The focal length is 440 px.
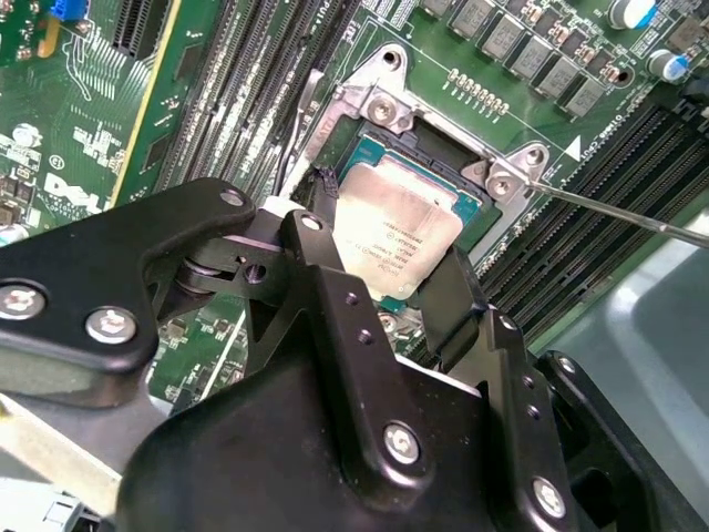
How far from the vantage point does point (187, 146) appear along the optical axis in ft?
0.473

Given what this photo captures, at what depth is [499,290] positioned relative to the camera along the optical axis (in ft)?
0.564

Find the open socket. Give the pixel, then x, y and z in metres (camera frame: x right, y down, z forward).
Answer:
(443, 166), at (0.030, -0.032, 0.146)

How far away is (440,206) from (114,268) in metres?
0.103

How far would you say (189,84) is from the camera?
0.426 feet

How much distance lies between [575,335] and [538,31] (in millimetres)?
116

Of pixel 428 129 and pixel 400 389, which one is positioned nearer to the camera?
pixel 400 389

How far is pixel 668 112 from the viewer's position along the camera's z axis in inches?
5.20

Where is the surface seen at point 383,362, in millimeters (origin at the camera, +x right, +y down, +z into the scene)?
(5, 18, 77)

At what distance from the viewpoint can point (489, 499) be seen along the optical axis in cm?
7.1

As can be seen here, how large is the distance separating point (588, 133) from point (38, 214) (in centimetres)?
19.8

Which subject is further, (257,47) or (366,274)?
(366,274)

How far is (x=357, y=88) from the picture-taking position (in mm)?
134

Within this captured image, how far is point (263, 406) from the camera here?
66mm

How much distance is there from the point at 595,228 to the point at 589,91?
0.052 m

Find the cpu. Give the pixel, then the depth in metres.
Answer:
[398,235], 0.152 metres

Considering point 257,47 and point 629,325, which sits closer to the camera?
point 257,47

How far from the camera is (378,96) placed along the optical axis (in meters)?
0.133

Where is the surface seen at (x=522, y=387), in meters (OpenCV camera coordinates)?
(0.036, 0.027, 0.093)
